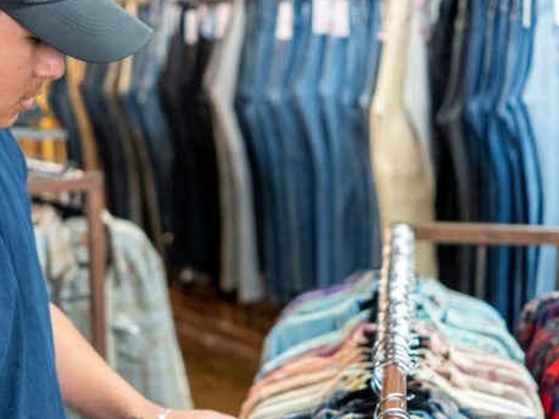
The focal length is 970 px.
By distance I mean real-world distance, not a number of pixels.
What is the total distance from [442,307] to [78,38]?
3.60ft

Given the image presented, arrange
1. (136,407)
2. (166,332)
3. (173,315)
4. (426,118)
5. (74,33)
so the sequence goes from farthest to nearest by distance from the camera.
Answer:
(173,315) > (426,118) > (166,332) > (136,407) > (74,33)

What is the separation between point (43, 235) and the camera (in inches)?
106

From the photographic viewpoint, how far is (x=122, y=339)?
2.87m

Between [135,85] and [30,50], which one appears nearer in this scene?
[30,50]

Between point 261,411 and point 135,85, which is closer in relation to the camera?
point 261,411

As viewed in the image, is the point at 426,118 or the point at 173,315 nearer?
the point at 426,118

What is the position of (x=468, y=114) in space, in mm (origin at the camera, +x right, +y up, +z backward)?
(609, 303, -3164)

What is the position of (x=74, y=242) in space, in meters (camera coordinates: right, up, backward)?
(-0.59, -0.10, -2.76)

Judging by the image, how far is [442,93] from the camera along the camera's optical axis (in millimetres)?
3453

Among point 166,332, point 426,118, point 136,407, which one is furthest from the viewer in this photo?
point 426,118

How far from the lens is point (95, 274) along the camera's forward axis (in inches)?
103

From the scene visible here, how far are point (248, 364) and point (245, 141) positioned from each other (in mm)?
1215

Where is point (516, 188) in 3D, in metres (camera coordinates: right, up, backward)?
(0.76, 0.07, -3.13)

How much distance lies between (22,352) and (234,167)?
291 cm

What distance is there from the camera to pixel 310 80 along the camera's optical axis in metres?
3.71

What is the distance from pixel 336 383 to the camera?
1570mm

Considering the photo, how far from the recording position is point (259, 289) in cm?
421

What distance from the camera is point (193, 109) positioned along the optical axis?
4291 mm

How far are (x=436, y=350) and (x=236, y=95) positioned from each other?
253 centimetres

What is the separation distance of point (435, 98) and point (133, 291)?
133 cm

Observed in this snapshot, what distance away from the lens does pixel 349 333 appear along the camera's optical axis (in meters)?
1.81

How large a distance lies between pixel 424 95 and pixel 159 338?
130cm
